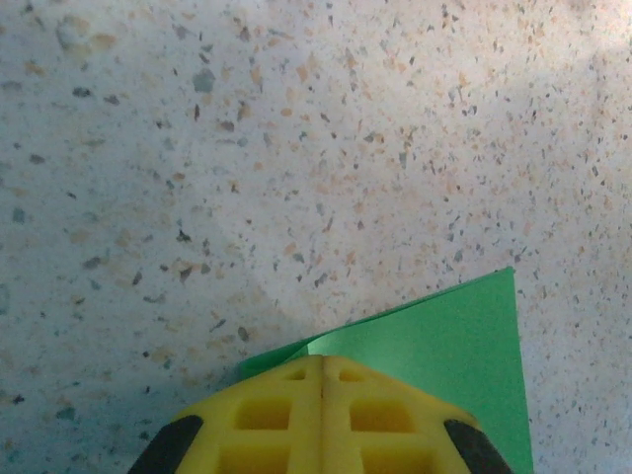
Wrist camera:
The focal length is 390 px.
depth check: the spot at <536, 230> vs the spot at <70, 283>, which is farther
spot at <536, 230>

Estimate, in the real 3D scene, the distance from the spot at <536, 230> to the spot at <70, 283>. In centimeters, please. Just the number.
14.0

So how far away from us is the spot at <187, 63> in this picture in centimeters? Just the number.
7.7

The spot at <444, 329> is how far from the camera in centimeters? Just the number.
11.5

